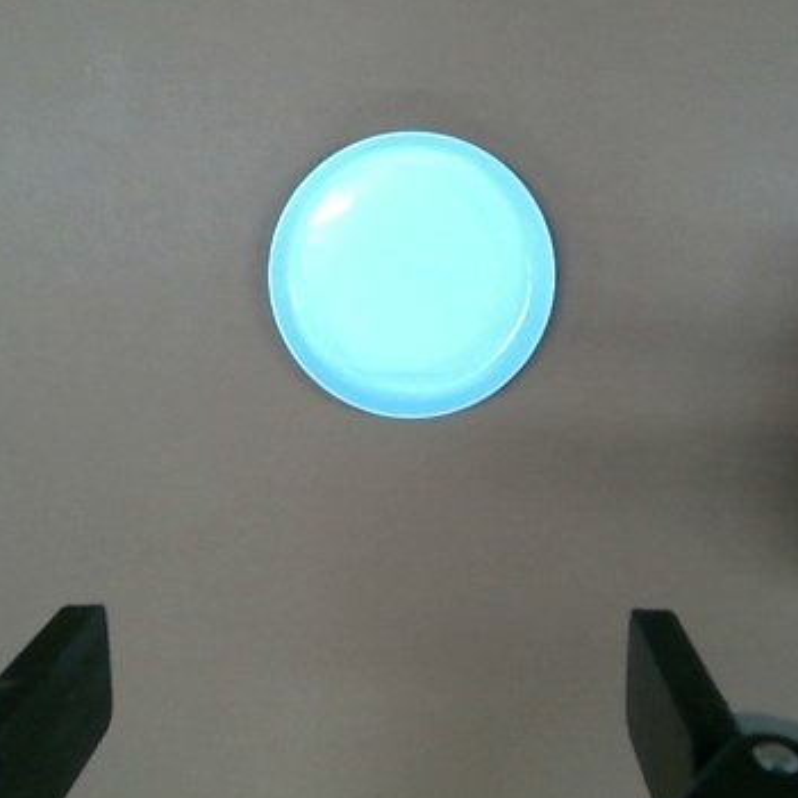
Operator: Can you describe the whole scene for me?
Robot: A round, light blue plate lies on a plain, flat surface. The dark fingers of a gripper reach in from the bottom left and bottom right corners. Soft shadows fall across the right side, and nothing is on the plate.
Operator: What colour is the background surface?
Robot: Greyish brown
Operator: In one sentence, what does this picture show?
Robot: The picture shows an empty light blue plate on a plain surface, with two dark gripper fingers at the bottom corners.
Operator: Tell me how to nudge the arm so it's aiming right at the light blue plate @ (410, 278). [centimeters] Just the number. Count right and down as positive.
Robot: 0.1, -5.6
